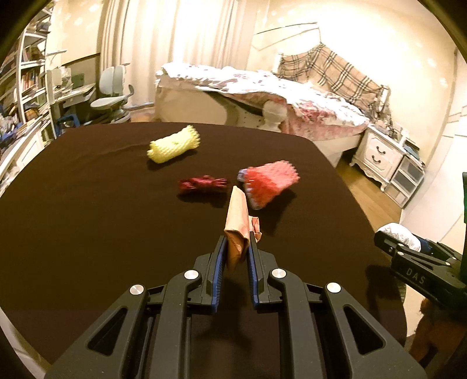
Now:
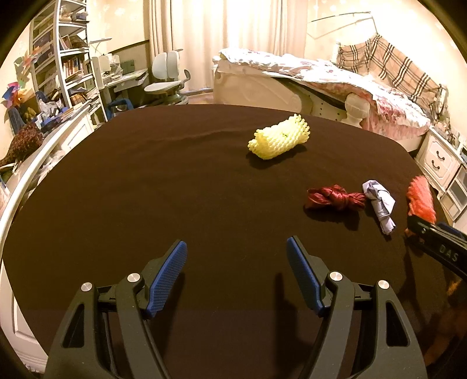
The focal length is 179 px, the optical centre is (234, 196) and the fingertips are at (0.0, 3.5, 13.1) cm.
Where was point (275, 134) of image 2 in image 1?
[166, 143]
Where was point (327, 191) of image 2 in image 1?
[194, 180]
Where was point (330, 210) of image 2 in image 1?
[198, 194]
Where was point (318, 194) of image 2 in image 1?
[187, 182]
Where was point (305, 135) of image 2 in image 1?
[194, 142]
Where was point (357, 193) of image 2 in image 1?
[221, 179]
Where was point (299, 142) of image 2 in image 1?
[189, 147]
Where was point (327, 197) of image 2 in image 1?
[193, 184]
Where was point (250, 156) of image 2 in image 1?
[149, 162]
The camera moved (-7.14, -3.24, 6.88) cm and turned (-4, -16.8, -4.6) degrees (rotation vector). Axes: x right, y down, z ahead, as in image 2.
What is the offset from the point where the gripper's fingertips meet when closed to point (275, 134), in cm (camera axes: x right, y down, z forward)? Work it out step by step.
Match in image 1: (166, 143)
Lens distortion: too large to triangulate
Depth ≈ 20.6 cm
Right of the camera ≈ 5.0 cm
Down from the camera ≈ -7.5 cm
From the fingertips = (right, down, depth) - fingertips = (5.0, -7.5, 20.6) - (0.0, 3.5, 13.1) = (5.0, -11.0, 7.5) cm
Would the fingertips close on that exact spot? no
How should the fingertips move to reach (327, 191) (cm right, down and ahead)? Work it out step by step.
Match in image 1: (194, 180)
Lens distortion: too large to triangulate
Depth ≈ 15.4 cm
Right of the camera ≈ 8.9 cm
Down from the camera ≈ -0.4 cm
From the fingertips = (right, down, depth) - fingertips = (8.9, -0.4, 15.4) - (0.0, 3.5, 13.1) = (8.9, -3.9, 2.3) cm
Would the fingertips close on that exact spot? no
